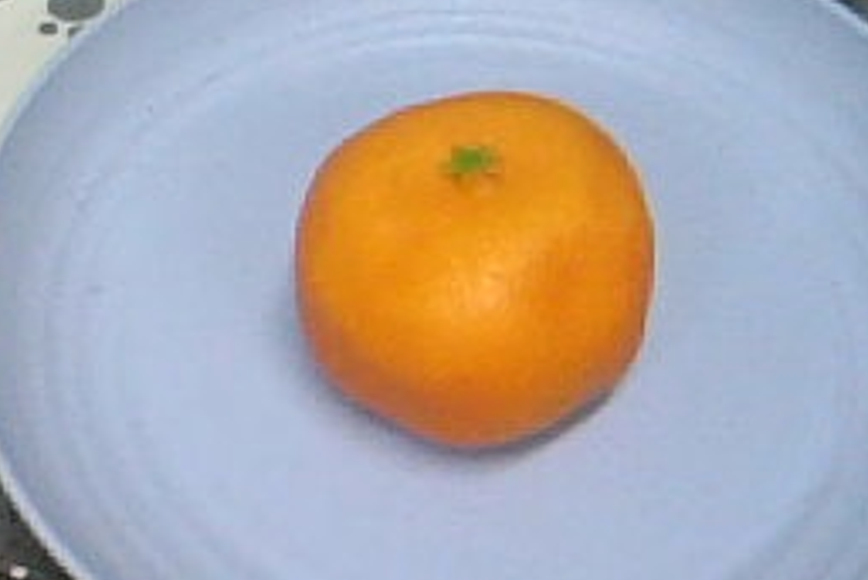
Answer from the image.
Which is closest to the camera between the plate located at (x=832, y=391) and the orange located at (x=476, y=273)?
orange
Give the 3D distance separating the plate located at (x=832, y=391) and the orange located at (x=476, y=273). Measure in cm. Leave out the unit.
9.6
Would a 3 cm slot accommodate the orange located at (x=476, y=273) widthwise?
No
